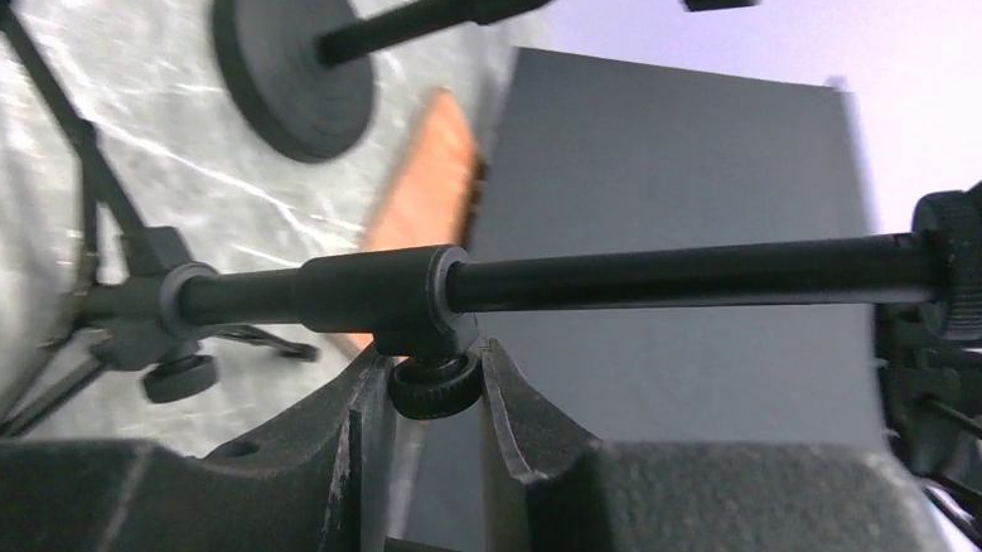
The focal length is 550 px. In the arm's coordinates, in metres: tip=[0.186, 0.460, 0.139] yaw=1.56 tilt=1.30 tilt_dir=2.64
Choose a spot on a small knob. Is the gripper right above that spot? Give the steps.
Small knob: pixel (434, 383)
Going straight down, the gripper lands at: (156, 347)
Gap right in the image ≈ -0.023 m (measured parallel to the ground, though from here the point appears right of the landing spot)
Gap up in the image ≈ -0.009 m
Image right, in the arm's axes = (cos(yaw), sin(yaw)) = (cos(1.56), sin(1.56)) = (0.011, 1.000)
Image up, in the arm's axes = (-sin(yaw), cos(yaw)) = (-1.000, 0.011)
Move = gap right × image right + gap up × image up = -0.023 × (0.011, 1.000) + (-0.009) × (-1.000, 0.011) = (0.009, -0.023) m
Target = tip + move = (0.186, 0.460) + (0.009, -0.023) = (0.195, 0.437) m
Length of the move = √(0.009² + (-0.023)²) = 0.025 m
Lined up (within 0.02 m)? 0.025 ≥ 0.02, so no
